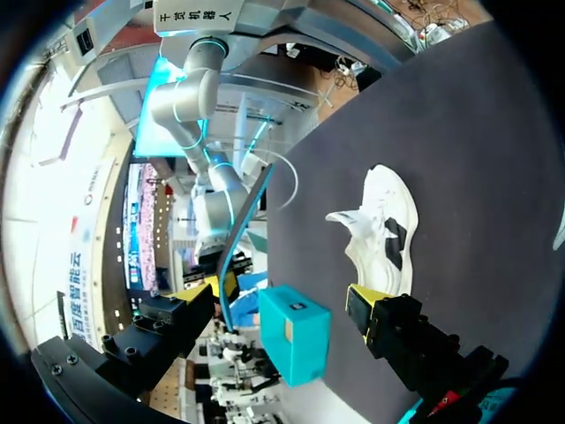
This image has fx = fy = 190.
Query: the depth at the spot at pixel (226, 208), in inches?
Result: Around 17.3 inches.
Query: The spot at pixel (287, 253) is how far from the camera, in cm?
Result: I'd estimate 86.2 centimetres.
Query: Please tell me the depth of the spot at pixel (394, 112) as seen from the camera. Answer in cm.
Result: 32.1 centimetres, roughly.
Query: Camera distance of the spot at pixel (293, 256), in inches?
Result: 31.5 inches from the camera.
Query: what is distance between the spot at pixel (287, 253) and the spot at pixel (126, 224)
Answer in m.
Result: Around 6.068 metres, point to point.
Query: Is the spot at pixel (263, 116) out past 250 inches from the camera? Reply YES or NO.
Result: NO
